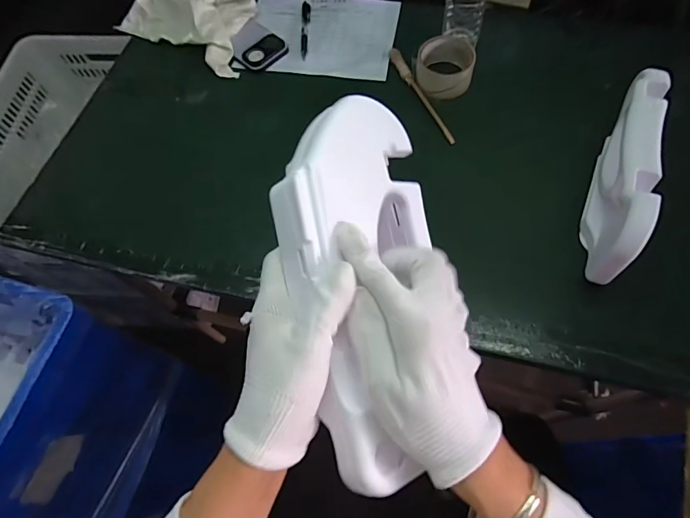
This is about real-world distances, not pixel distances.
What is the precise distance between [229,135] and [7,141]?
26.98 inches

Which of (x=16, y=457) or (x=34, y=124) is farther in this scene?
(x=34, y=124)

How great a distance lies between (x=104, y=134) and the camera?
0.697 meters

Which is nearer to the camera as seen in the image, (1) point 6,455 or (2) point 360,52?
(1) point 6,455

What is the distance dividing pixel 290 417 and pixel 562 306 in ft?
1.387

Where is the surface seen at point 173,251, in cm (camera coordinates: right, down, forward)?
(-23.5, -1.0, 59.6)

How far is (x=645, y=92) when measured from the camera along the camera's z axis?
0.492 meters

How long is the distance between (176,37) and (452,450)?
818mm

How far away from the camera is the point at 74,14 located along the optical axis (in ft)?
5.243

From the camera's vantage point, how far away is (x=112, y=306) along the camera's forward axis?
4.340 ft

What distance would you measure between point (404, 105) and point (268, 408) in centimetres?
58.9

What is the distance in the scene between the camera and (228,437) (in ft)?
0.805

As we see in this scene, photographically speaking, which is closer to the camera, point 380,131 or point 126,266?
point 380,131

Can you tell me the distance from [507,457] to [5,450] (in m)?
0.604

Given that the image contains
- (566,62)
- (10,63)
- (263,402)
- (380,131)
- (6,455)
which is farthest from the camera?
(10,63)

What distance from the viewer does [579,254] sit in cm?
55.0

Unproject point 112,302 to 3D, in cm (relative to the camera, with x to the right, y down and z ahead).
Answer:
(-70.1, 13.2, 131.4)

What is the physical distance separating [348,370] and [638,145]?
0.429 meters

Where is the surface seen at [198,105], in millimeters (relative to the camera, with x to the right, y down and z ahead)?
(-243, -256, 721)

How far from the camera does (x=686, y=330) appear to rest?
485mm

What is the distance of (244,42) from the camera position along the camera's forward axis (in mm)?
738

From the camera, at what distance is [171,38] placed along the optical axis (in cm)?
77.4

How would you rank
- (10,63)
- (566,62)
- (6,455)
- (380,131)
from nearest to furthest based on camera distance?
(380,131), (6,455), (566,62), (10,63)
